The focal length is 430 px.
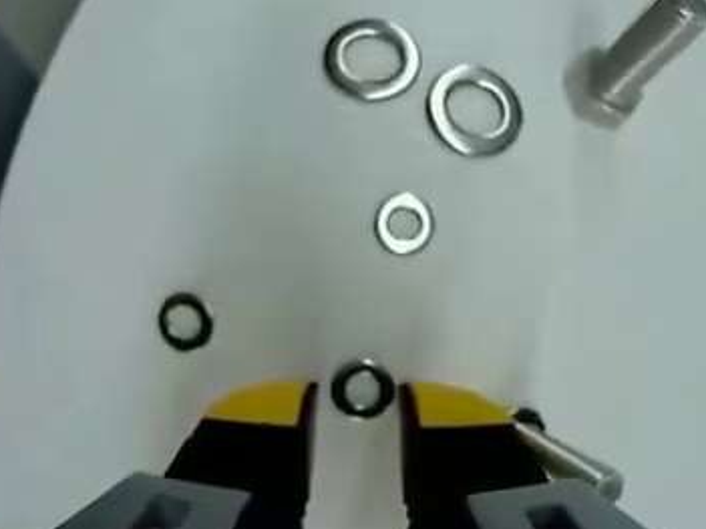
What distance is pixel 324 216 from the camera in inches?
5.32

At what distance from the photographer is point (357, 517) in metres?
0.12

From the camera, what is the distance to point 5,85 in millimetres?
144

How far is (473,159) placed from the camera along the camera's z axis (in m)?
0.14

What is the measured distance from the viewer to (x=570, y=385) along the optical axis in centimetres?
12.9

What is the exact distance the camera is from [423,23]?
0.472 ft

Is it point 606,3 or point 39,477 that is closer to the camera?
point 39,477

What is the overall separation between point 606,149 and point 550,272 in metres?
0.06

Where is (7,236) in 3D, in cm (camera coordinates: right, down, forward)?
(-14.1, -0.5, 13.3)

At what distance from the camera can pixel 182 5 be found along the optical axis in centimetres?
14.5

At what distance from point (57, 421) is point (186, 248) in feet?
0.29

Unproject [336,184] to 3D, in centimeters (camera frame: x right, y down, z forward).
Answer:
(-0.5, -2.6, 13.6)

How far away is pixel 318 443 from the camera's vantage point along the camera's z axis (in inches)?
4.99

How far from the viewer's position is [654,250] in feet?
0.44

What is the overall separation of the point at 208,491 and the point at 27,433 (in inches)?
4.73

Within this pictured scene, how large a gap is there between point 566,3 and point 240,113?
15.0 centimetres

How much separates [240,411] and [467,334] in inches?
2.91

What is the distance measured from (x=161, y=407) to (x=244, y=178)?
8.3cm

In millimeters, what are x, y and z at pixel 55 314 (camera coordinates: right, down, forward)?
(-109, 23, 130)

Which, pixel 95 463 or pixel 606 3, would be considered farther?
pixel 606 3
